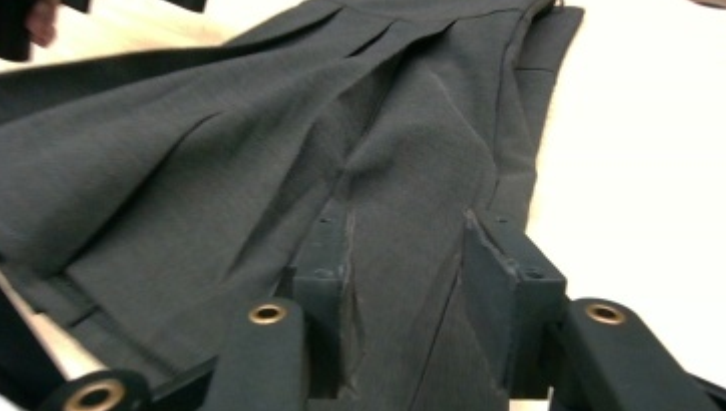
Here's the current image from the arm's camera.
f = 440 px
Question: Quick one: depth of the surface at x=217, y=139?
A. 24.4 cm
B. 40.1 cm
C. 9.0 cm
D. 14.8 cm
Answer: A

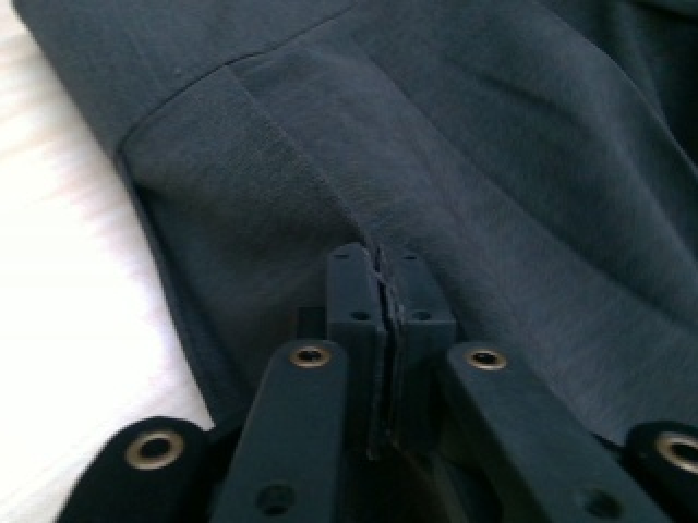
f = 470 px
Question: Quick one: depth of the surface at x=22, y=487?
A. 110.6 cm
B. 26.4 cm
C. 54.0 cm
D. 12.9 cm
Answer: D

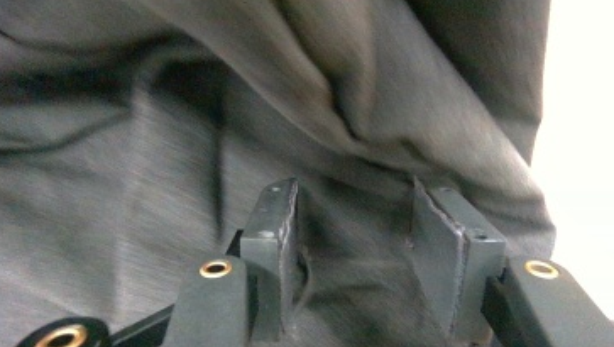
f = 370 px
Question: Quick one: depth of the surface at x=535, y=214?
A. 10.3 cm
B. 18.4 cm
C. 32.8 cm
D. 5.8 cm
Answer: A

